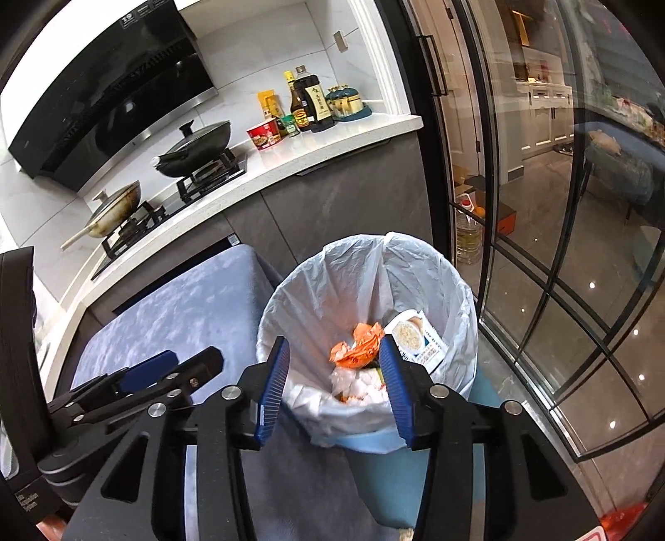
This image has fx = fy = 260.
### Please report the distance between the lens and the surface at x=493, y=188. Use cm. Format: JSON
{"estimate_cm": 54.7}

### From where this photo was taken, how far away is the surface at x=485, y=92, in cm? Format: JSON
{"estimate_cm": 38.2}

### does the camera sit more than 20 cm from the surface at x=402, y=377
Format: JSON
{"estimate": false}

